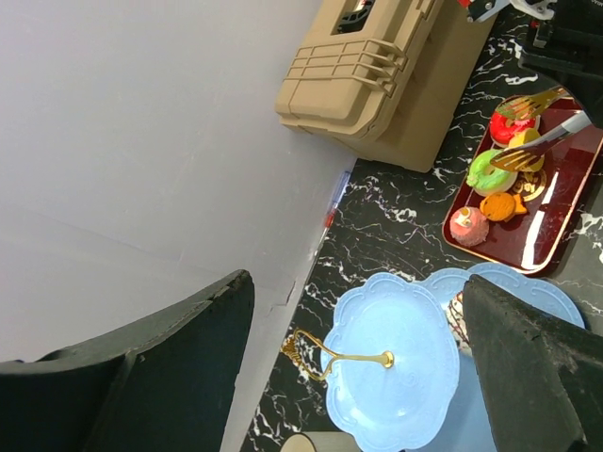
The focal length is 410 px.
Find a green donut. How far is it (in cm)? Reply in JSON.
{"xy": [491, 181], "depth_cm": 55.9}
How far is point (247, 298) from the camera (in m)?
0.143
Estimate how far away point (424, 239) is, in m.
0.647
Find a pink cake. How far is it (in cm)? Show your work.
Pixel: (468, 220)
Endpoints: (449, 226), (488, 226)
Span in pixels = 488 - 449 = 39 px
Actual span ≈ 5.3 cm
Depth = focal length * actual span / span in pixels = 410 * 5.3 / 39 = 55.7 cm
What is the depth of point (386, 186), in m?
0.742
